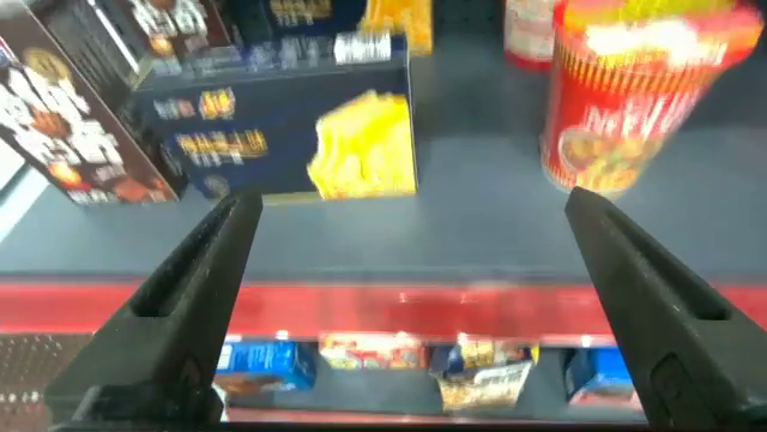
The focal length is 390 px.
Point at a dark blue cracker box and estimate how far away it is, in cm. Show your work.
Location: (281, 115)
Opposite edges: (153, 128), (410, 112)
Span in the image = √((410 - 153)² + (128 - 112)²) = 257 px
True span ≈ 16.1 cm
Distance = focal length · true span / span in the image = 390 · 16.1 / 257 = 24.4 cm
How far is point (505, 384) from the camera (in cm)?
49.5
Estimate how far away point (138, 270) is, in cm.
26.9
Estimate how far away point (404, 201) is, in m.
0.280
